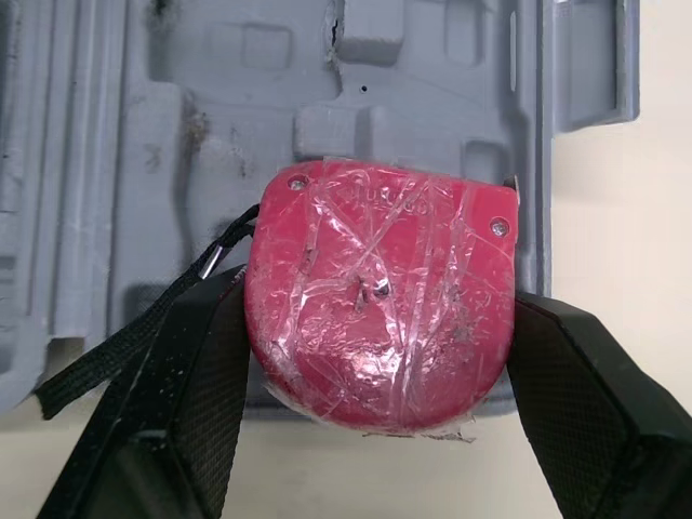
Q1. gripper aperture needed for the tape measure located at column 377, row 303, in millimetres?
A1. About 56 millimetres

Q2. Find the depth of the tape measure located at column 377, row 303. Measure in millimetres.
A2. About 84 millimetres

